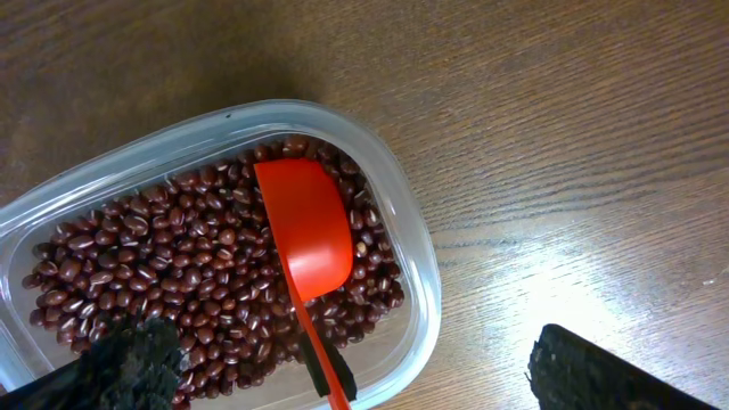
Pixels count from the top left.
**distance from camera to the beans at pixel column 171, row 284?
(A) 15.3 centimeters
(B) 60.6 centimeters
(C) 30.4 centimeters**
A

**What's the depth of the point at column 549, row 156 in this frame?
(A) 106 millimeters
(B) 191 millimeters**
B

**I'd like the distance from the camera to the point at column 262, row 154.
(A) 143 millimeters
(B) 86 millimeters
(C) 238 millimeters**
A

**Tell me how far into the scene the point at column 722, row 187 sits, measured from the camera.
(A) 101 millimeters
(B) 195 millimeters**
B

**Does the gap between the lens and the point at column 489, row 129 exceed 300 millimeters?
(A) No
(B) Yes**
A

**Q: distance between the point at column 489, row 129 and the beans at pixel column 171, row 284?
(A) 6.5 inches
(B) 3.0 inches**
A

